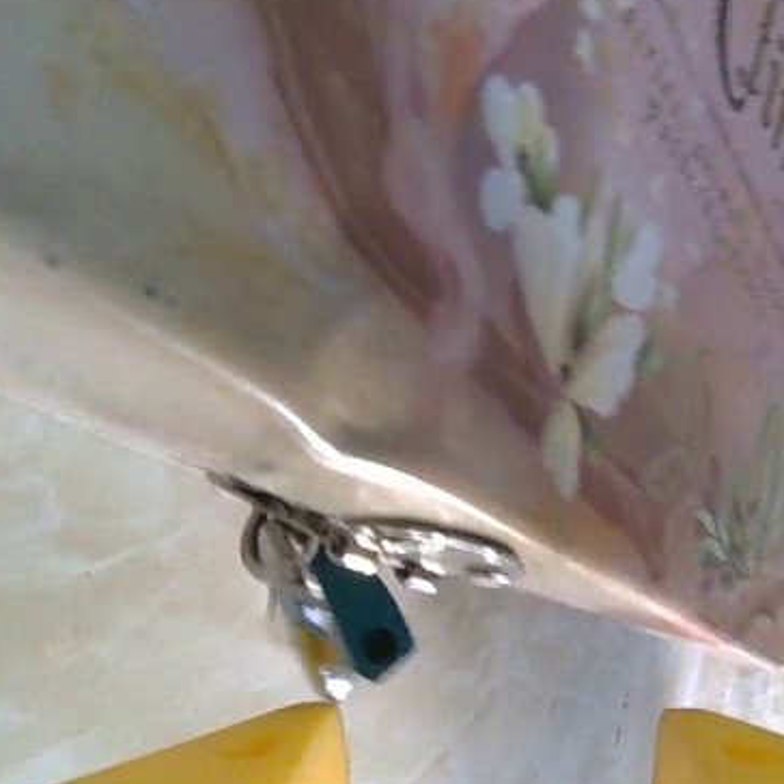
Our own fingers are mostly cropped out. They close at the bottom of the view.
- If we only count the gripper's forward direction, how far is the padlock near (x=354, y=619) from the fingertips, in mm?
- 15mm
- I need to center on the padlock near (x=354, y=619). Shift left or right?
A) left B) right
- A
